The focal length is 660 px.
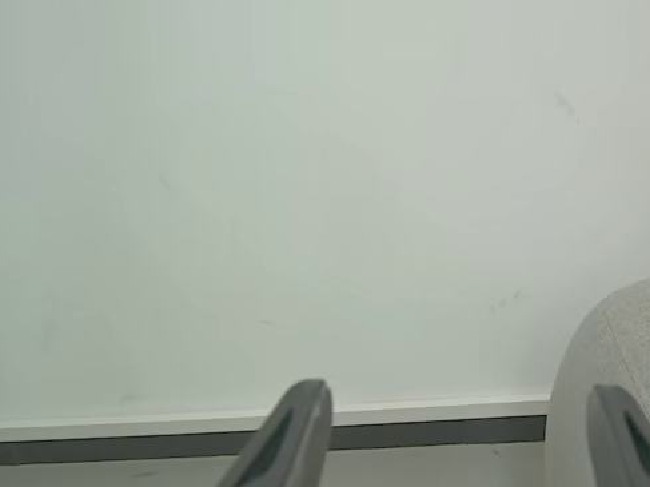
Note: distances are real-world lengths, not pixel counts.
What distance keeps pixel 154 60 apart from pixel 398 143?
0.820 ft

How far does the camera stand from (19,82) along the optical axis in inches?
30.15

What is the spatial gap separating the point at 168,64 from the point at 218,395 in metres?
0.391

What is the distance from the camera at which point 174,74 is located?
73.0cm

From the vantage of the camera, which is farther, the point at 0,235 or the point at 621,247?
the point at 0,235

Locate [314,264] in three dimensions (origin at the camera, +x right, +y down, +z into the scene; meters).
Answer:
(-0.012, 0.025, 0.774)

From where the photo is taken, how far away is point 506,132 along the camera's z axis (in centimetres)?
67.8

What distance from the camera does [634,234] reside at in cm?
68.5

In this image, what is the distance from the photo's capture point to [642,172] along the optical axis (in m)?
0.661

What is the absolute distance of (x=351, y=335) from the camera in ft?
2.614

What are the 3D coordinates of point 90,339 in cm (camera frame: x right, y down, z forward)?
(-28.3, 12.0, 86.6)

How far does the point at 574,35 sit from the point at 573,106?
0.065 meters

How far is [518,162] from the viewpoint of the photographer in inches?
27.00

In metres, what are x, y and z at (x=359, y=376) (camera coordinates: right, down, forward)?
(0.040, 0.164, 0.816)

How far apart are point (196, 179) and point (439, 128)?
0.265 m

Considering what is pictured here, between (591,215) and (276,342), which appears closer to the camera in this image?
(591,215)

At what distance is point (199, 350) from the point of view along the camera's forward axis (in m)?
0.843

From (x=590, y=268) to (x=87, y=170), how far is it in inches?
21.91

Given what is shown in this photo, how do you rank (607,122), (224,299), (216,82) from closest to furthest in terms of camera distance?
(607,122) → (216,82) → (224,299)

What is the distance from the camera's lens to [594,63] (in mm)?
637

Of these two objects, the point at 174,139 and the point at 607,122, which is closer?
the point at 607,122

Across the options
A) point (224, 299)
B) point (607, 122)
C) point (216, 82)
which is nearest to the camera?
point (607, 122)

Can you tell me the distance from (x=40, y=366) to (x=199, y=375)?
20.1 centimetres
